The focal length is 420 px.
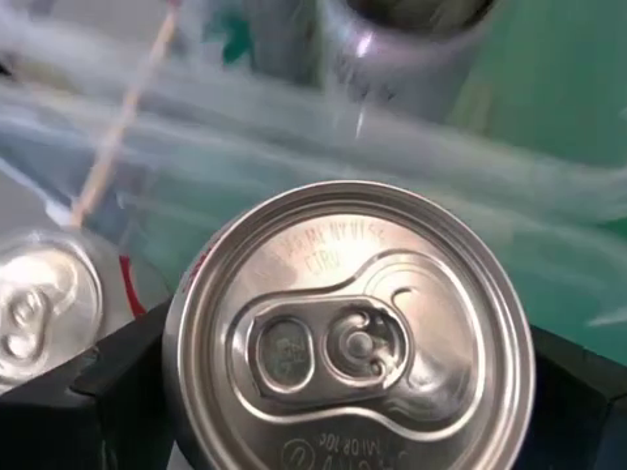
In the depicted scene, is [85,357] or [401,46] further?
[401,46]

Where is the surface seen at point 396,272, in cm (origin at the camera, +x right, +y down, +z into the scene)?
(1.5, 0.7, 7.7)

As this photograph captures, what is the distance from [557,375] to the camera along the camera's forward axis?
0.234ft

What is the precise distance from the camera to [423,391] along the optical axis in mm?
71

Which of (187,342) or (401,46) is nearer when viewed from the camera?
(187,342)

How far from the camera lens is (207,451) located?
2.51 inches

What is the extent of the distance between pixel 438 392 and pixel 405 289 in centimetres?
1.8

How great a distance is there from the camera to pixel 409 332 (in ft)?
0.24

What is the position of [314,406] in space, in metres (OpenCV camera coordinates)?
(0.000, 0.028, 0.070)

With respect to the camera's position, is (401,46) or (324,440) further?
(401,46)

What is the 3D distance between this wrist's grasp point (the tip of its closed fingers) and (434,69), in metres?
0.09

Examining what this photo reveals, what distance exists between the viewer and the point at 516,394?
0.224 ft

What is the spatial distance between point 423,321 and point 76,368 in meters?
0.06

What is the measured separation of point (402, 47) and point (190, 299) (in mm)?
114

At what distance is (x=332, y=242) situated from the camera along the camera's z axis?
79 mm

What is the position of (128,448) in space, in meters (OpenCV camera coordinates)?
(-0.030, 0.034, 0.066)

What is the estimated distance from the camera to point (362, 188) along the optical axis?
80 millimetres

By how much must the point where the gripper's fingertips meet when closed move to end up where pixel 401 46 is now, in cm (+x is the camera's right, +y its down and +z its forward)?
(2.6, -8.2, 3.2)

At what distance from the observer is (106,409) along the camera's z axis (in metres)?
0.06

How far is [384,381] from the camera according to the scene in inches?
2.77

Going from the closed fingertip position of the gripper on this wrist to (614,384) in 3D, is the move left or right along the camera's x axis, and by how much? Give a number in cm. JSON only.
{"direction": "right", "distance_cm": 4.2}

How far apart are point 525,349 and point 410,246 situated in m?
0.03

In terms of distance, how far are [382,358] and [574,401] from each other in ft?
0.10

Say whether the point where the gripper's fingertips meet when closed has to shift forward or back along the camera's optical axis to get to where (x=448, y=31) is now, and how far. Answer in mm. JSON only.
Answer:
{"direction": "forward", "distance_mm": 33}

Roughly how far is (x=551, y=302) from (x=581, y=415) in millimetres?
227
